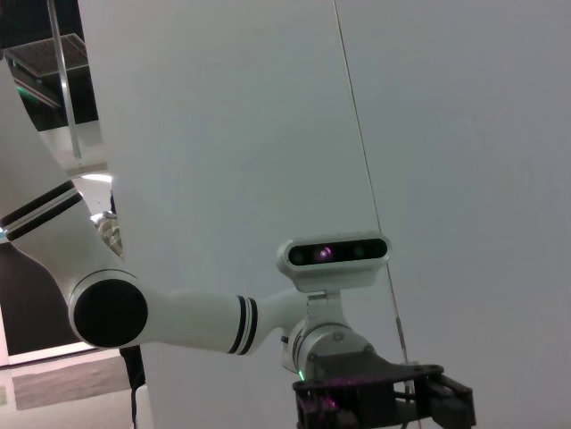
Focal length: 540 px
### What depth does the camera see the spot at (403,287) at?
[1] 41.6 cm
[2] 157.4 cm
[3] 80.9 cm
3

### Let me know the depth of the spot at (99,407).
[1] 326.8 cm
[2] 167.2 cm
1

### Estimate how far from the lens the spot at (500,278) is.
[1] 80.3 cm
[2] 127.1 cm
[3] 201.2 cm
1

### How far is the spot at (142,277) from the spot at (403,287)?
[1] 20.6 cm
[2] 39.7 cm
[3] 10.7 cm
2

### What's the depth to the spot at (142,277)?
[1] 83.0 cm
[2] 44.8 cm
1

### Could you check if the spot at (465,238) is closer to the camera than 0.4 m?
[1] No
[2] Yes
1

